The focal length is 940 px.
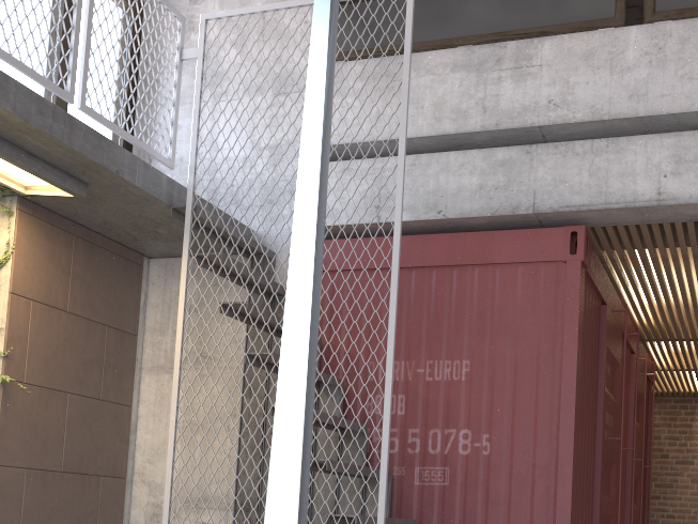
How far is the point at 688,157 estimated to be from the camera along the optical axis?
5.62 meters

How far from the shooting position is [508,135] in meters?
6.23

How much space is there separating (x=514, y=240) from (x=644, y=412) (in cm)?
311

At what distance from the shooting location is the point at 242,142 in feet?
22.7

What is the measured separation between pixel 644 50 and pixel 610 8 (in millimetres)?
434

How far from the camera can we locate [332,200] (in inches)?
256

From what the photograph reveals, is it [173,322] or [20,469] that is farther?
[173,322]

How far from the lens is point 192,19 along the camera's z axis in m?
7.36

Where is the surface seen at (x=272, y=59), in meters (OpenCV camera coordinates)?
(-0.52, -1.38, 6.99)

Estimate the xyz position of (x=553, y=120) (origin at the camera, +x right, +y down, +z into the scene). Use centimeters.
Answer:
(127, -87, 603)

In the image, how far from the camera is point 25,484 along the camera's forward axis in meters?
5.58

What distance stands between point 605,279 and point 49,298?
3773 mm

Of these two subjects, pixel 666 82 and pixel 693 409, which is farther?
pixel 693 409

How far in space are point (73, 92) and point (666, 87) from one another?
11.0 ft

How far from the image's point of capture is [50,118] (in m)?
4.91

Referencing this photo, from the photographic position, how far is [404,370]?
6.09 meters

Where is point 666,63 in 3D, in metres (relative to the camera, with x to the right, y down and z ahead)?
(1.91, -1.17, 5.84)

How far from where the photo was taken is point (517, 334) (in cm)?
585

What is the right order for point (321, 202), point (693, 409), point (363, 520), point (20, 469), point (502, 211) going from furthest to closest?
point (693, 409) > point (502, 211) > point (20, 469) > point (363, 520) > point (321, 202)

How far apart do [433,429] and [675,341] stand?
14.3 feet

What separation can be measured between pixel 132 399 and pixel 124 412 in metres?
0.12

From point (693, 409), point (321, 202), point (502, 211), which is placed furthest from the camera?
point (693, 409)

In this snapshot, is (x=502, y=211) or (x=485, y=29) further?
(x=485, y=29)
